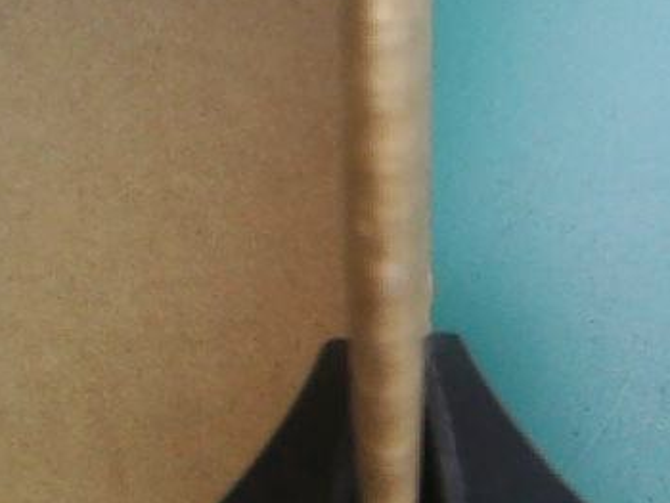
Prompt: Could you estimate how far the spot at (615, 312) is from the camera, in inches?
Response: That's 13.6 in.

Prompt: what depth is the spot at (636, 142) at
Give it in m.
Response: I'd estimate 0.360 m.

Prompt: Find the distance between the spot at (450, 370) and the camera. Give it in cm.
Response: It's roughly 11.2 cm from the lens.

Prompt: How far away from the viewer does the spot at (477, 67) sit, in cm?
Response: 38.3 cm, roughly.

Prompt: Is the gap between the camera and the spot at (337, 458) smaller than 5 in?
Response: Yes.

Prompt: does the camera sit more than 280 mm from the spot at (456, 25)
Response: Yes.

